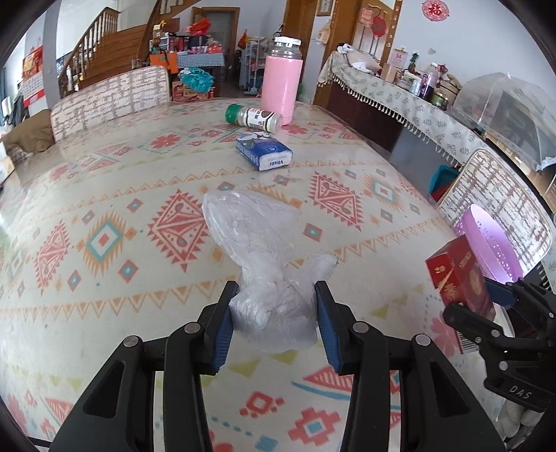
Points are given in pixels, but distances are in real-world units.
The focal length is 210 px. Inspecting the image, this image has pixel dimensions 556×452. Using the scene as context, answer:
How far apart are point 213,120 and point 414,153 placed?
1.652 metres

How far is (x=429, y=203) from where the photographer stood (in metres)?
0.295

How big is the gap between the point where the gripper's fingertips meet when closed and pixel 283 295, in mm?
33

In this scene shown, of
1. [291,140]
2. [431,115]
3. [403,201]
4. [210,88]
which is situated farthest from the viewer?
[210,88]

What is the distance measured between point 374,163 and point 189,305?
36.0 cm

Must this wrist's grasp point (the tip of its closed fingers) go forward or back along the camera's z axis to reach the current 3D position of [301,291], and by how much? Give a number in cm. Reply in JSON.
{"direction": "back", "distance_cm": 2.6}

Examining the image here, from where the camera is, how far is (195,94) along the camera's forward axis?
189.8 cm

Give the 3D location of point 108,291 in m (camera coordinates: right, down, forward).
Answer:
(-0.149, 0.054, 0.140)

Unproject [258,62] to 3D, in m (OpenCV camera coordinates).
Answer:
(-0.326, -2.903, 2.825)

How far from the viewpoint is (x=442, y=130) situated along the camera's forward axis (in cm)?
69.8

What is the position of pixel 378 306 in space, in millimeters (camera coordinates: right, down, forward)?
(92, 68, 169)

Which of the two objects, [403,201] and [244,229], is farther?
[403,201]

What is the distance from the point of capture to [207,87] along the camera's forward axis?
1881mm

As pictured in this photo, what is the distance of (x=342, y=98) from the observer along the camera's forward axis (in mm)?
1264

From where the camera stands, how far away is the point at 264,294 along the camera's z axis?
3.76 inches

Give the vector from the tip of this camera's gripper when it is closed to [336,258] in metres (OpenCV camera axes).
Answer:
(0.044, -0.015, 0.020)

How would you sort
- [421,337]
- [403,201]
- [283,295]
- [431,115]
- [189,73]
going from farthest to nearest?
[189,73]
[431,115]
[403,201]
[283,295]
[421,337]

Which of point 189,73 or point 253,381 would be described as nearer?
point 253,381

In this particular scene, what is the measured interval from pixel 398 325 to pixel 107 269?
10.83 inches

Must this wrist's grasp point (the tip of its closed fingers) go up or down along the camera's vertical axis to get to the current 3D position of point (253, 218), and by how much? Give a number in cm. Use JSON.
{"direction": "up", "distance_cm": 4.2}

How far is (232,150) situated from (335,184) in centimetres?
16.1

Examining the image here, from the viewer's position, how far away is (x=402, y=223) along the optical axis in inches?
9.81

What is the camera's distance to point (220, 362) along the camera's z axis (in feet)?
0.225

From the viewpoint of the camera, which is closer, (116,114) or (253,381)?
(253,381)

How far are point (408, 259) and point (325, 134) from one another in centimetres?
30.3

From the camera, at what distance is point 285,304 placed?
0.312ft

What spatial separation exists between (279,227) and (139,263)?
0.135 metres
